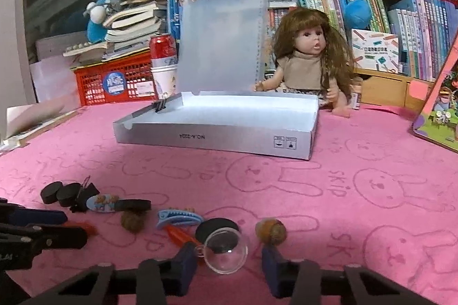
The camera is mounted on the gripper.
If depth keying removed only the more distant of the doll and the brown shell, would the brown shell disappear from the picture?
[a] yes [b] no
[b]
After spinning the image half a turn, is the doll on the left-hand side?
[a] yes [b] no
[a]
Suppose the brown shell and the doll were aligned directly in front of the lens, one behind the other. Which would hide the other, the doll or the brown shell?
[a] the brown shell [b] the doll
[a]
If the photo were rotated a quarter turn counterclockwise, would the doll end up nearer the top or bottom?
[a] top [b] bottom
[a]
